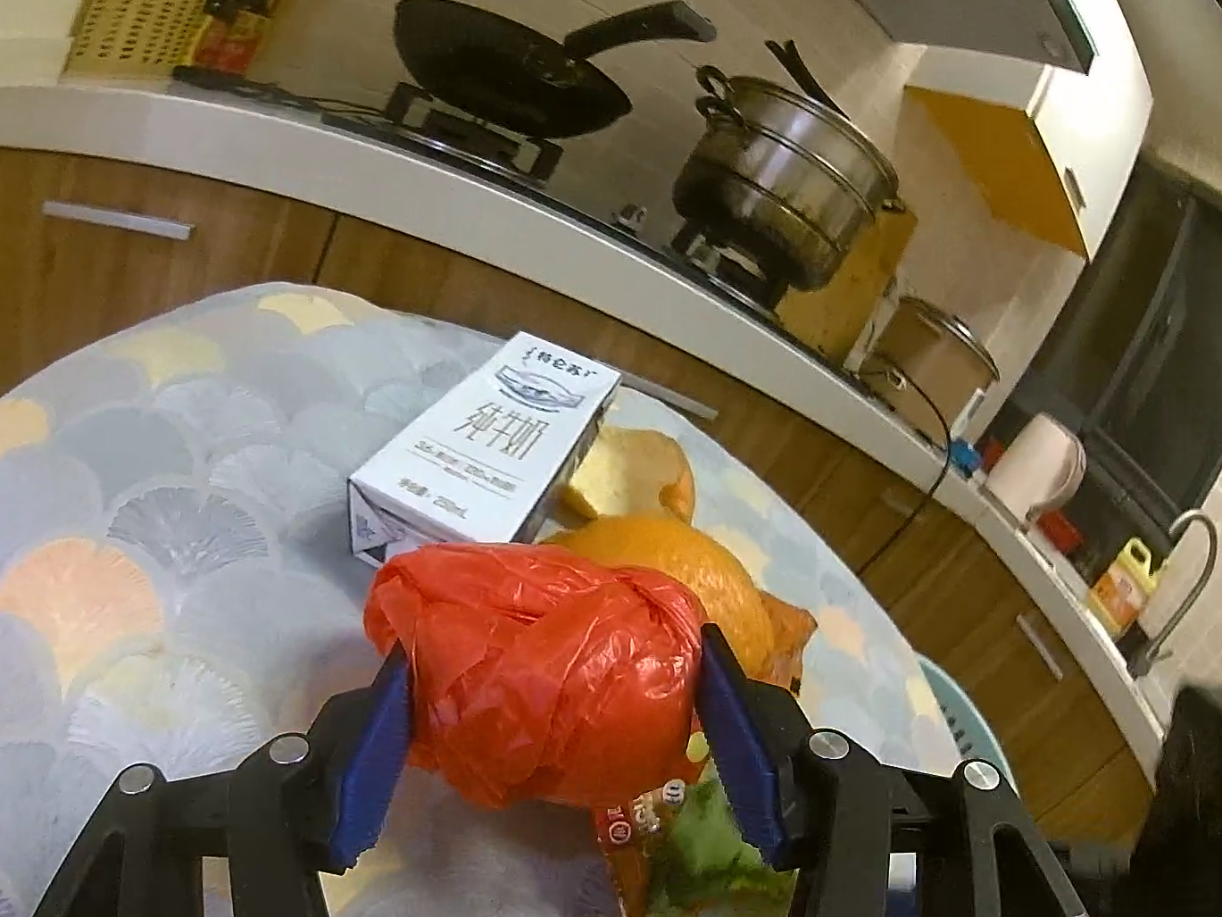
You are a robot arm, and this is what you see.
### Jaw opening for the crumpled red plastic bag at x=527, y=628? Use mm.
Around 57mm.

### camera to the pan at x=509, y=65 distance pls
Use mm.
Around 406mm.

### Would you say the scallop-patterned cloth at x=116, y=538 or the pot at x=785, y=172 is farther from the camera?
The pot.

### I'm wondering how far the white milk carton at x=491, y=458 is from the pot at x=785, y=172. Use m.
Around 0.647m.

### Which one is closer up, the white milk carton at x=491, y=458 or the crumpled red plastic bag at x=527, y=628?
The crumpled red plastic bag.

